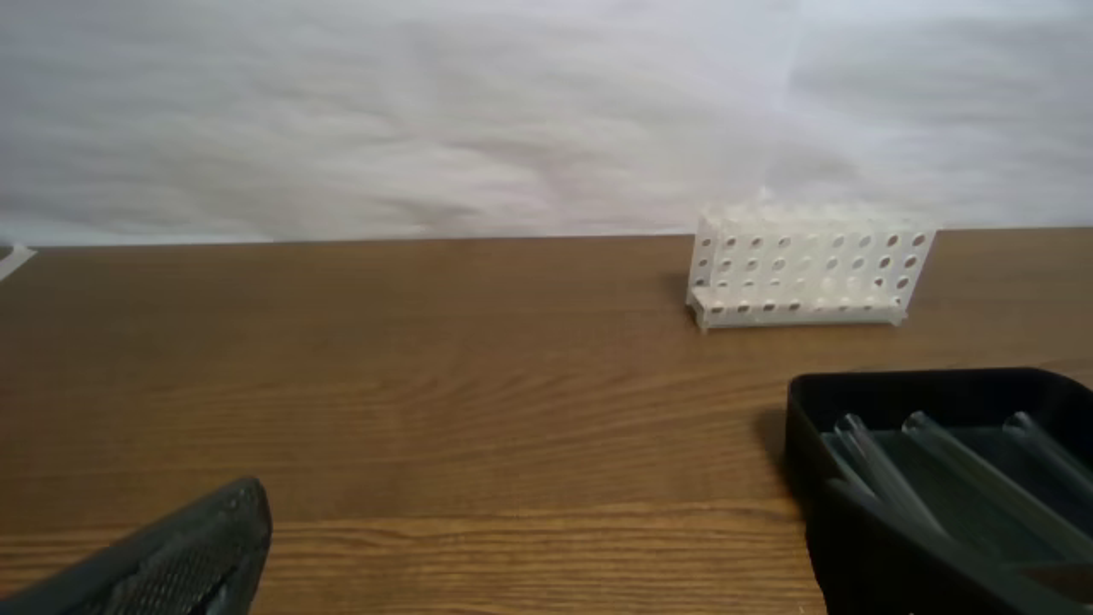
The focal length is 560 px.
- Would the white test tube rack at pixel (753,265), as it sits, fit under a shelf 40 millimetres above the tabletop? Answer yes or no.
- No.
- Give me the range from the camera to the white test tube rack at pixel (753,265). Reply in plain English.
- The camera is 448 millimetres from the white test tube rack at pixel (753,265).
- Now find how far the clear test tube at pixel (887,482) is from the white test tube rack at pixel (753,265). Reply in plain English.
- That's roughly 191 millimetres.
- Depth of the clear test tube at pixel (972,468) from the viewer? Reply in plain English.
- It's about 328 millimetres away.
